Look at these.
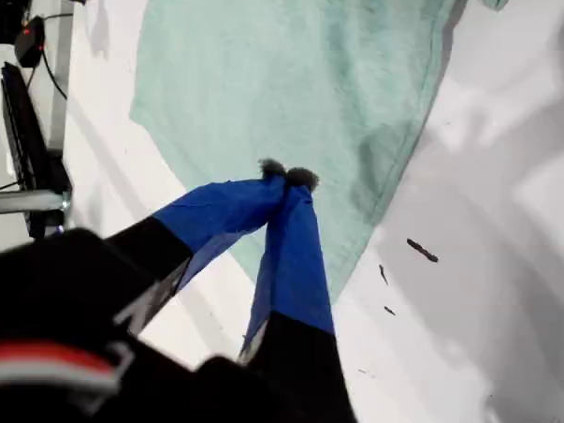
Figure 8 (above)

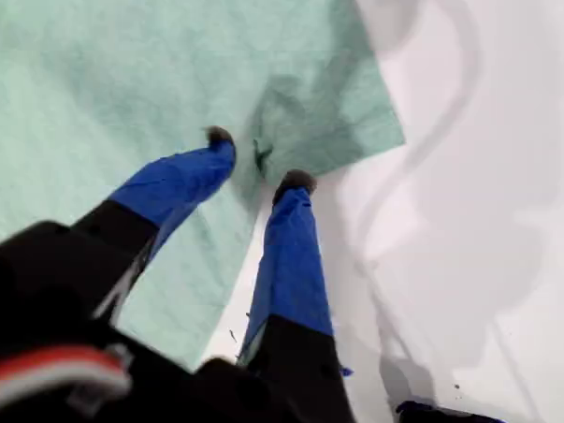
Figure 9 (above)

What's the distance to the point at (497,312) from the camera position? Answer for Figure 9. 27.1cm
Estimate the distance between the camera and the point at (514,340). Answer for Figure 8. 16.8cm
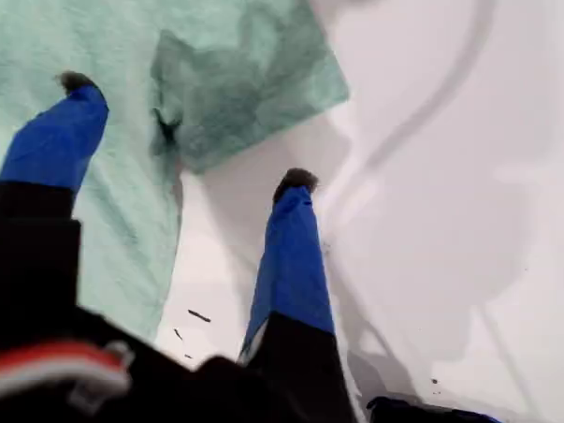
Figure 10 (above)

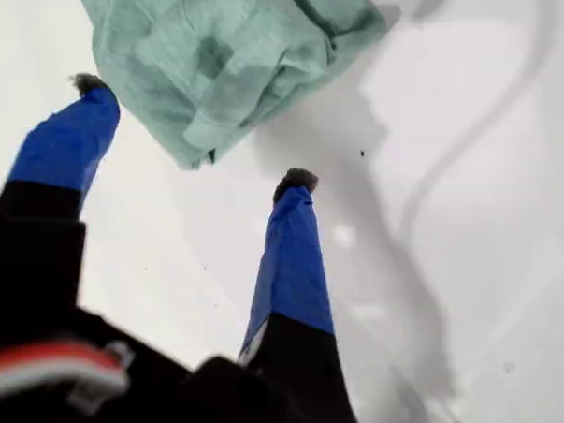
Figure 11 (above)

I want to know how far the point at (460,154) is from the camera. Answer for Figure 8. 17.0cm
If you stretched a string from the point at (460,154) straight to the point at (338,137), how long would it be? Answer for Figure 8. 5.7cm
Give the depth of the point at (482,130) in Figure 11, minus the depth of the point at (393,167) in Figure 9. -4.8cm
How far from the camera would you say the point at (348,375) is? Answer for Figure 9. 31.3cm
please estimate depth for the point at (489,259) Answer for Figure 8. 16.9cm
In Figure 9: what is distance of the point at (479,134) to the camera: 24.7cm
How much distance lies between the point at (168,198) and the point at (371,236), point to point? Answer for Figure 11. 13.1cm
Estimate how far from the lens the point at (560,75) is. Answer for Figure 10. 17.6cm
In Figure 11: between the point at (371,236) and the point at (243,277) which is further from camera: The point at (243,277)
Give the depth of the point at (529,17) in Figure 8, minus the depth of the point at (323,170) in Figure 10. -6.9cm
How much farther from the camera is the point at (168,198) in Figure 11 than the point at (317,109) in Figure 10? 9.1cm
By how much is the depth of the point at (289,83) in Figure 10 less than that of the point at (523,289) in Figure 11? 3.8cm
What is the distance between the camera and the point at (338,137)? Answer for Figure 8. 20.9cm
